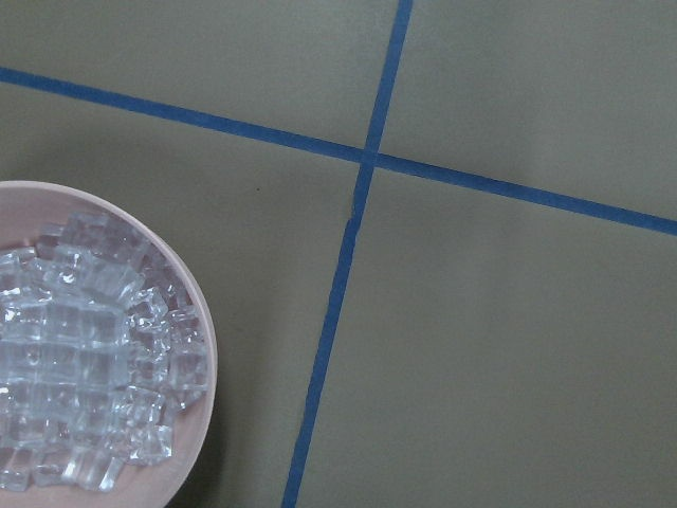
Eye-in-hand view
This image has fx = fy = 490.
Q: How much farther into the scene does pixel column 640, row 162 lie than pixel column 193, row 397? Give it in centimeters.
A: 4.9
Q: what depth is pixel column 92, row 88 at
Give it in centimeters.
A: 34.6
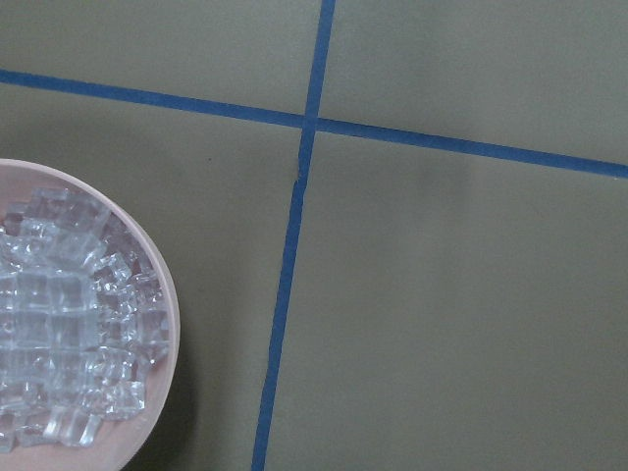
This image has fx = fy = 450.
Q: what depth is pixel column 497, row 42 at
Give it in centimeters.
A: 35.0
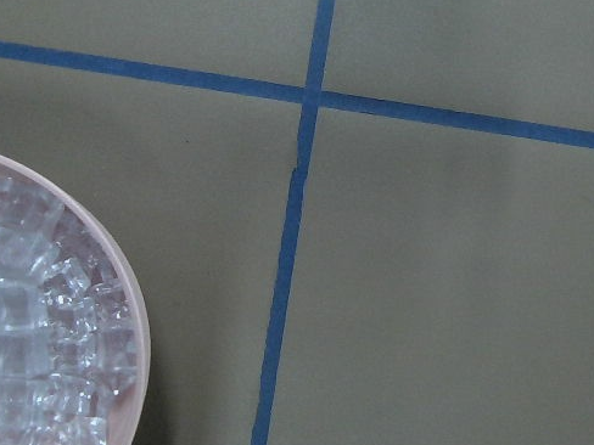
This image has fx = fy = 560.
Q: what depth is pixel column 502, row 93 at
Give it in centimeters.
A: 34.8
